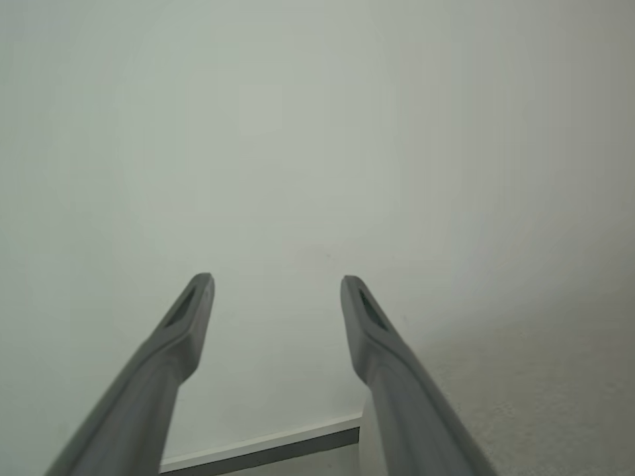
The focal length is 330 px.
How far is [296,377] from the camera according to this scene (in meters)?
0.649

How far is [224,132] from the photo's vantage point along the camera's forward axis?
0.546 meters

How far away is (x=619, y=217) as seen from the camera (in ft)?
2.206

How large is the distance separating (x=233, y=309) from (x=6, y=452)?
0.631m

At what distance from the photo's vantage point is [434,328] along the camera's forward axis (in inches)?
26.40

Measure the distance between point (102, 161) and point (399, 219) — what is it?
1.760 ft

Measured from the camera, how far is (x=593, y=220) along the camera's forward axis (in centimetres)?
66.7

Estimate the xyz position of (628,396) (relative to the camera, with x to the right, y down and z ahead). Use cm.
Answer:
(25.4, 12.9, 26.7)

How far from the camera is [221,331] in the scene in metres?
0.607

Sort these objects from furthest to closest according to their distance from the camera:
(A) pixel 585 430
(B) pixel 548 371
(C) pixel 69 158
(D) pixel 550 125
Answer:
(D) pixel 550 125, (C) pixel 69 158, (B) pixel 548 371, (A) pixel 585 430

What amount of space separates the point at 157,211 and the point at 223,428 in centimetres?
47.8

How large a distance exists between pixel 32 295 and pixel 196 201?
37.2 cm

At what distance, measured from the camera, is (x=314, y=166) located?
0.578m

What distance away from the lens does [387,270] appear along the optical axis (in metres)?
0.632

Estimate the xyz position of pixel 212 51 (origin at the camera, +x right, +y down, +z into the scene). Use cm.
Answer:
(-17.0, -30.2, 52.1)

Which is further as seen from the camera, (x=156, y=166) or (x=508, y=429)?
(x=156, y=166)

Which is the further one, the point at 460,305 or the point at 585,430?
the point at 460,305

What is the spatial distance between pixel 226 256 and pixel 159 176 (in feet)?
0.595

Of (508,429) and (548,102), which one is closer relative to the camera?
(508,429)

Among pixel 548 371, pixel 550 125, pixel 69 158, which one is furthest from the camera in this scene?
pixel 550 125

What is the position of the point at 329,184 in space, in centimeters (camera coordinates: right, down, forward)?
(1.8, -9.5, 58.7)

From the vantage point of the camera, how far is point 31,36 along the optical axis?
0.472 m

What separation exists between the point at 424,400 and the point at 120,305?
64.8cm
